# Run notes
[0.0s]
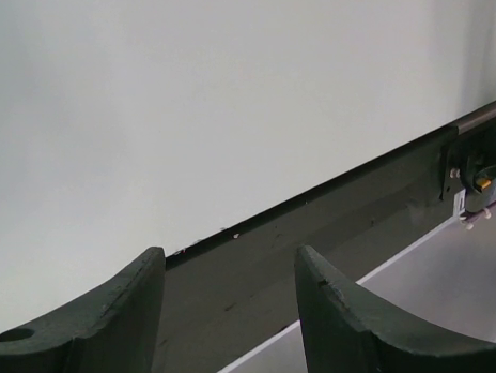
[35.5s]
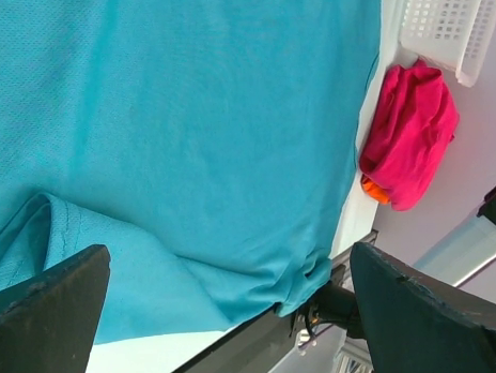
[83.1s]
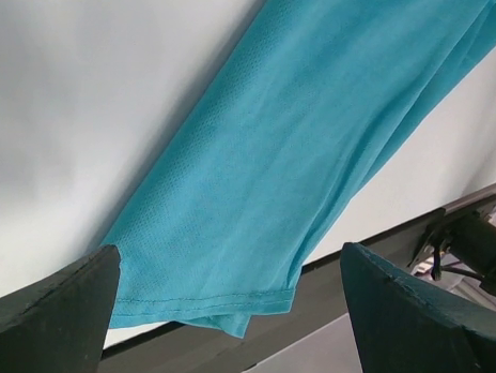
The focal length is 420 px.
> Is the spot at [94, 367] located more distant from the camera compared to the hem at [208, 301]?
No.
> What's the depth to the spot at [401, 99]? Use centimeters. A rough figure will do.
27 cm.
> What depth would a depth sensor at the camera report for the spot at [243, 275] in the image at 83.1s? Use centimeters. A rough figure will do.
27 cm.
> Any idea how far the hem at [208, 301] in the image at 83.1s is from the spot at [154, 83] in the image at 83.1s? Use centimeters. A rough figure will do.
14 cm.
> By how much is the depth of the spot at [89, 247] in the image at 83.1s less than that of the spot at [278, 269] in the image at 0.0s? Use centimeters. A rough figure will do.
17 cm.
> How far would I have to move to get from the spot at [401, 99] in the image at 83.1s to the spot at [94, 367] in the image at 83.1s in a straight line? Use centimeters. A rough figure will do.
23 cm.
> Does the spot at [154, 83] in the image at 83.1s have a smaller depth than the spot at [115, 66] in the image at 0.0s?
Yes.
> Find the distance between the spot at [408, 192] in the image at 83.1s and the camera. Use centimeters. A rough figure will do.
41 cm.
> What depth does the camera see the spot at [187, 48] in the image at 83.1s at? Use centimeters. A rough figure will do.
17 cm.
